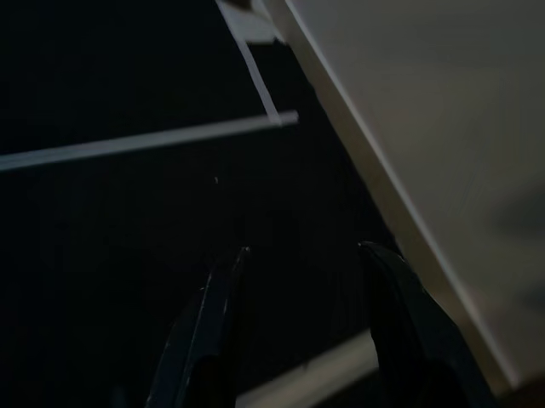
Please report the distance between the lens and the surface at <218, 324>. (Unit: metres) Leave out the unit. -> 0.072
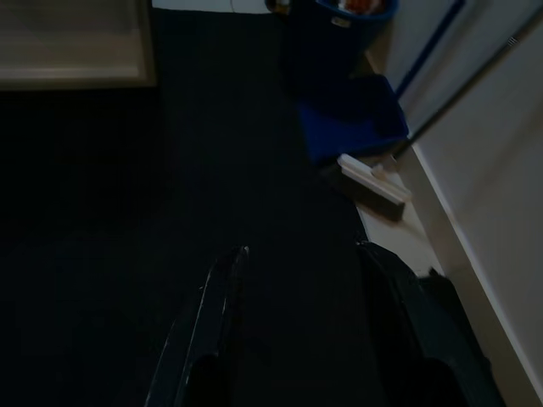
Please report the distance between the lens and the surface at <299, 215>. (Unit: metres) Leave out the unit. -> 0.934
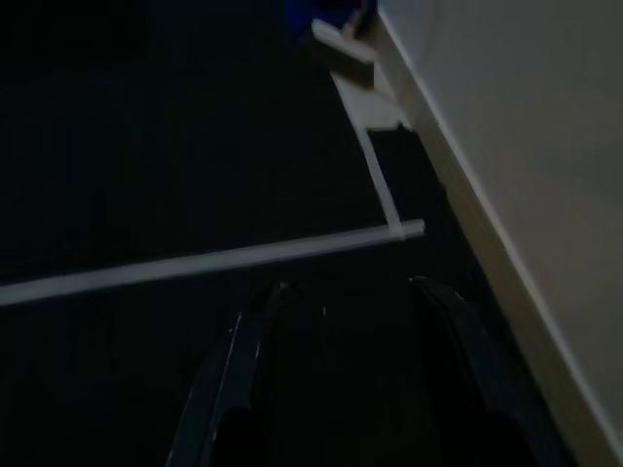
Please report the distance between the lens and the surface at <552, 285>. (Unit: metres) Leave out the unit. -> 0.806
